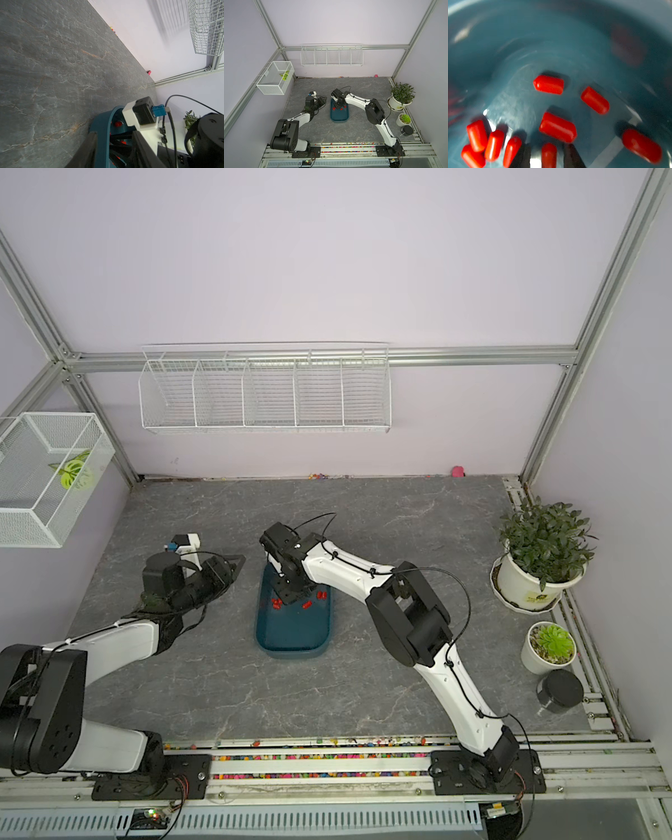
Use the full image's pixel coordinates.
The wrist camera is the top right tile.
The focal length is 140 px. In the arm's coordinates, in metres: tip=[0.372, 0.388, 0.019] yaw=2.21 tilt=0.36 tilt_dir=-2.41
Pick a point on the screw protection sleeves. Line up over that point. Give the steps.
Screw protection sleeves: at (558, 127)
Where the gripper would land: (545, 154)
Gap right in the picture: about 0.008 m
Gap up in the picture: about 0.019 m
Picture right, in the arm's axes = (cos(yaw), sin(yaw)) = (cos(2.21), sin(2.21)) = (-0.597, 0.803)
Picture up, in the arm's axes = (-sin(yaw), cos(yaw)) = (-0.803, -0.597)
Move = gap right * picture right + gap up * picture up = 0.008 * (-0.597, 0.803) + 0.019 * (-0.803, -0.597) = (-0.020, -0.005) m
Target = tip + move = (0.372, 0.388) + (-0.020, -0.005) = (0.352, 0.383) m
Length of the move = sqrt((-0.020)^2 + (-0.005)^2) = 0.021 m
Lined up before moving (within 0.02 m)? 0.021 >= 0.02, so no
